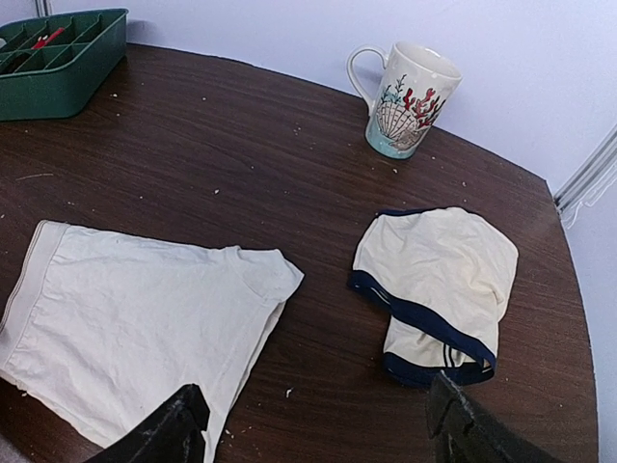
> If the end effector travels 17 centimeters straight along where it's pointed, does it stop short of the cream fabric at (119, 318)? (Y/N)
N.
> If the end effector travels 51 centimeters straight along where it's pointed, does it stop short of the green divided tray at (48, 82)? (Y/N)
N.
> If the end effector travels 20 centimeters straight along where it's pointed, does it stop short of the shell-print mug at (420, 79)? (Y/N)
Y.
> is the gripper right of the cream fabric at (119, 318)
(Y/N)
Y.
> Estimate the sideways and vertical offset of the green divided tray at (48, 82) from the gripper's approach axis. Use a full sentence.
The alignment correction needed for the green divided tray at (48, 82) in the gripper frame is 33.0 centimeters to the left and 14.0 centimeters up.
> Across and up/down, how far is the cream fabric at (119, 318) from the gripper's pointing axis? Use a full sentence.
To line the gripper up with the cream fabric at (119, 318) in its own frame, it should move 15.4 centimeters to the left and 6.4 centimeters down.
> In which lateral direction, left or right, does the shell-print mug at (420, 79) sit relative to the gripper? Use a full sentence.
The lateral correction needed for the shell-print mug at (420, 79) is to the right.
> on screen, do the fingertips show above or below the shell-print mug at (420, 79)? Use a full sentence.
In the image, the fingertips are below the shell-print mug at (420, 79).
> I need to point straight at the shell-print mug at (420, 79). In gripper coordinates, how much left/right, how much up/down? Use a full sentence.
The in-plane displacement from the gripper axis to the shell-print mug at (420, 79) amounts to 11.7 centimeters to the right and 10.9 centimeters up.
